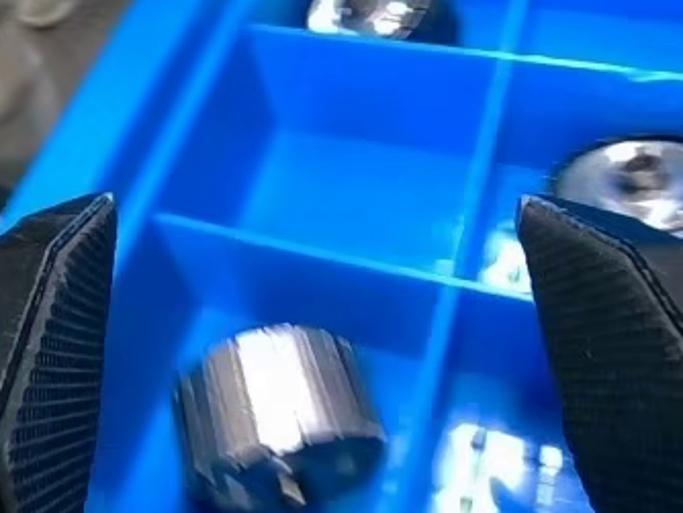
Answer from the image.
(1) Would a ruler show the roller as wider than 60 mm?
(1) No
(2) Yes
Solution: 1
